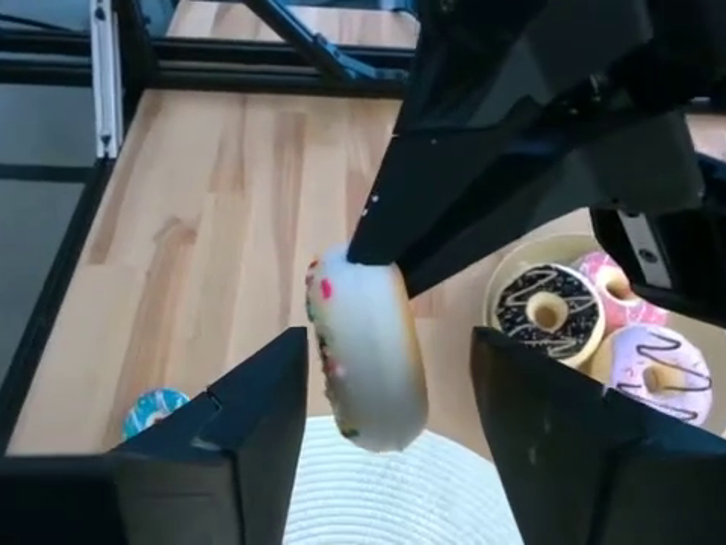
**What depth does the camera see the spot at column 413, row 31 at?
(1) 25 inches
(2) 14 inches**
1

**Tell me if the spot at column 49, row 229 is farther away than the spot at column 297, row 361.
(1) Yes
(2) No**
1

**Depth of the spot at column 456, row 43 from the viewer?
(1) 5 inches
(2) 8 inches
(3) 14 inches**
1

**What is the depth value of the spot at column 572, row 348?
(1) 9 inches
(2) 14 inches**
2

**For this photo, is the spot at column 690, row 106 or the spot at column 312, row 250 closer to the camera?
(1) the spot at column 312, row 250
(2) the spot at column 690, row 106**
1

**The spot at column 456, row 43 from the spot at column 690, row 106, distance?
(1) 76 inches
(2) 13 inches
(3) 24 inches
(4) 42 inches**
3

